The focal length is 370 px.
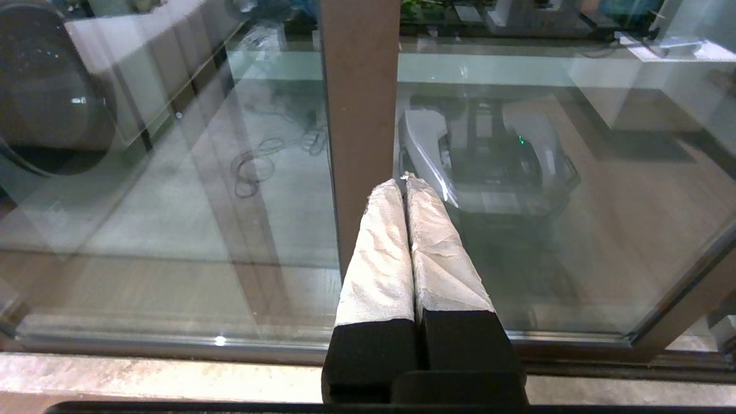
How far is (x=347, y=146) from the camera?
0.437m

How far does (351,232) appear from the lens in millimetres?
571

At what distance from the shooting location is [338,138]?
0.428 meters

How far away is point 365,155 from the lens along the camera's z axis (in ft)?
1.469

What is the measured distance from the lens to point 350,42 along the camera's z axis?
0.346 meters

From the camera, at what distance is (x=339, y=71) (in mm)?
365

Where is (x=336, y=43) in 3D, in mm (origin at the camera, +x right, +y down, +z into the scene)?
(-31, -158, 345)

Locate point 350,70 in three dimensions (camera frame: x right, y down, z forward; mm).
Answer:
(-19, -140, 366)

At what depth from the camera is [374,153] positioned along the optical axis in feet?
1.460

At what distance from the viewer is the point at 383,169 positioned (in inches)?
18.24

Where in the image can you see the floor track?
(173, 339)
